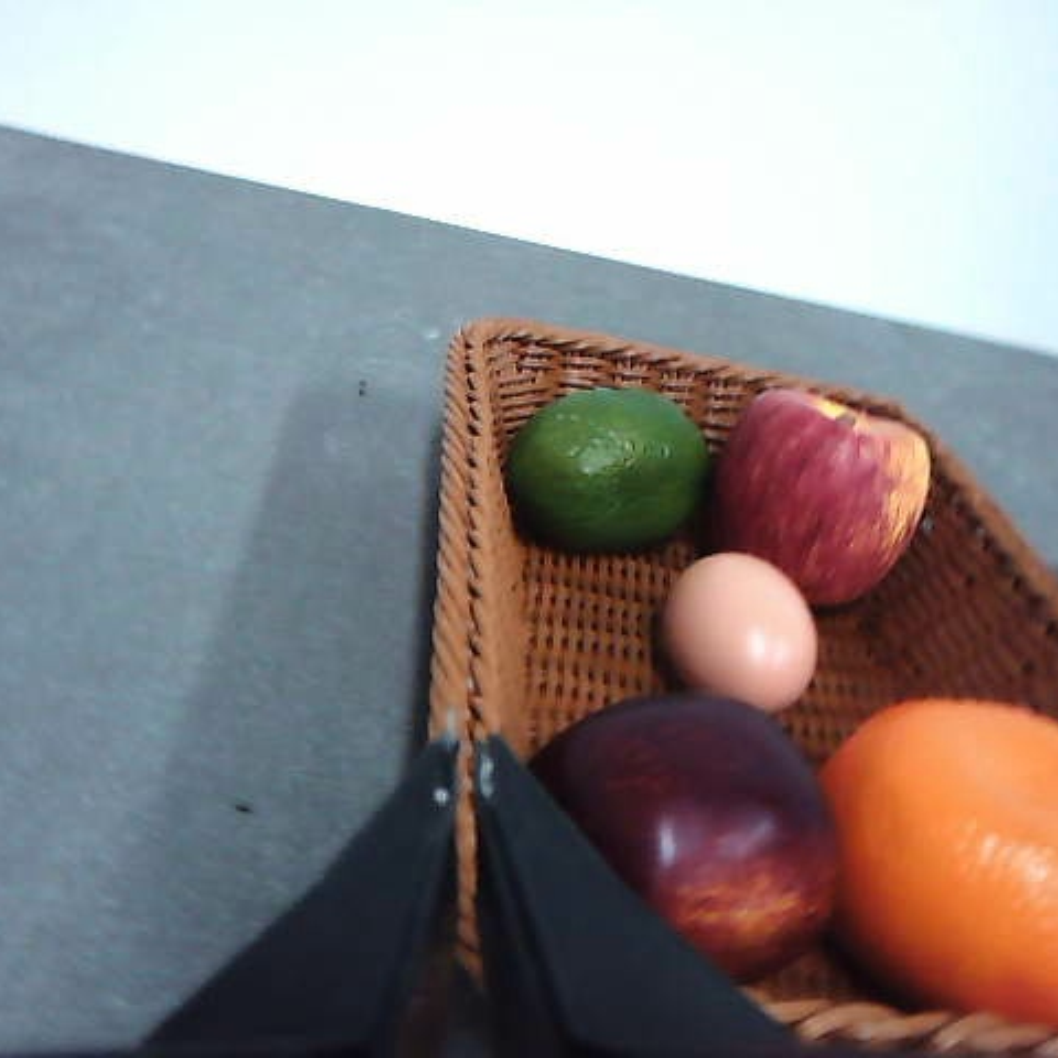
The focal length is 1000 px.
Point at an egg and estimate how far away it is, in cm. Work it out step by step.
Pixel: (739, 629)
Opposite edges: (666, 604), (817, 651)
Size in the image = sqrt((817 - 666)**2 + (651 - 604)**2) = 158 px
Real size ~ 4.6 cm
Distance from the camera = focal length * real size / size in the image = 1000 * 4.6 / 158 = 29.1 cm
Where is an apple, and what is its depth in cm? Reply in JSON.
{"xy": [818, 494], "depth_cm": 32.9}
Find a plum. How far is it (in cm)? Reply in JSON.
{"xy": [704, 823], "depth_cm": 19.3}
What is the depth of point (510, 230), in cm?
71.2
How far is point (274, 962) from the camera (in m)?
0.079
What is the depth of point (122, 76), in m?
0.657
